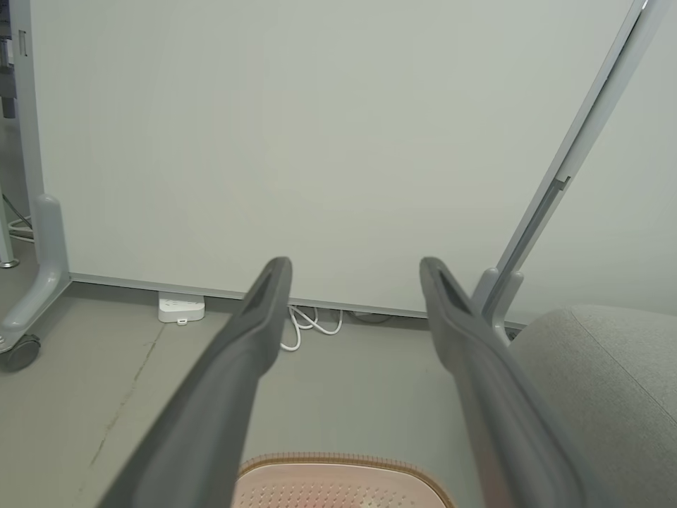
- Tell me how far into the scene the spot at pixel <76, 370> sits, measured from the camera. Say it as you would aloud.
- sixty-four centimetres
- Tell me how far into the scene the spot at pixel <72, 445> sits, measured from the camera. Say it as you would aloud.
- fifty-four centimetres
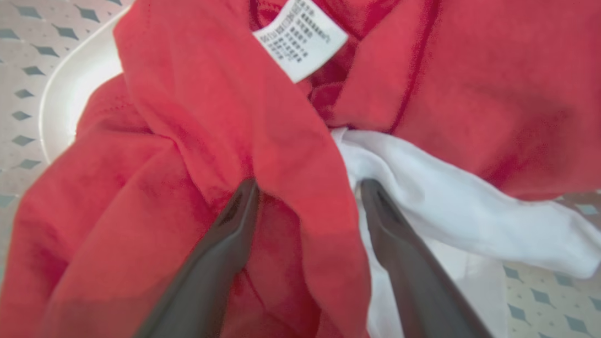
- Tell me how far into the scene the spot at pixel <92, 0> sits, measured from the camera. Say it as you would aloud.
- eleven centimetres
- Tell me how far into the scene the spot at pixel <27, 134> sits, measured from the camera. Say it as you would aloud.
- twelve centimetres
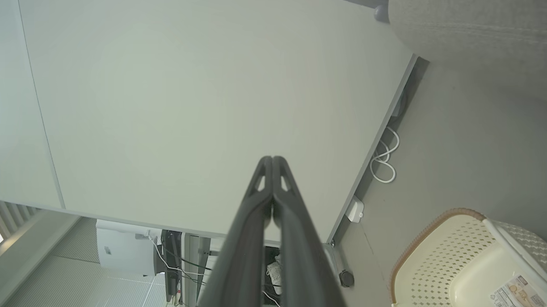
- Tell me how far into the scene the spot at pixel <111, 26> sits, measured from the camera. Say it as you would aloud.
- fifty-nine centimetres
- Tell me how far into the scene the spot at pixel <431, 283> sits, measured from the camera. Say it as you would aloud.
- forty-eight centimetres
